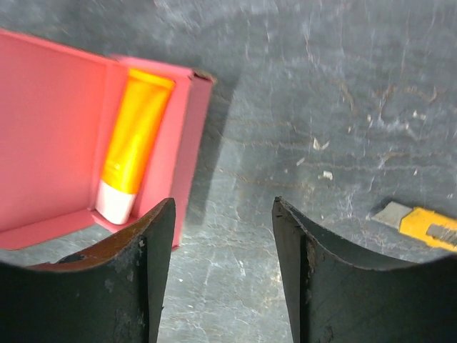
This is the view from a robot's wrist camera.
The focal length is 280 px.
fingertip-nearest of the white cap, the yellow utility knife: white cap
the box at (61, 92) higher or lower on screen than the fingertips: higher
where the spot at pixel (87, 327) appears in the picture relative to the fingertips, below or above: below
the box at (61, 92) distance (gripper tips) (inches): 4.8
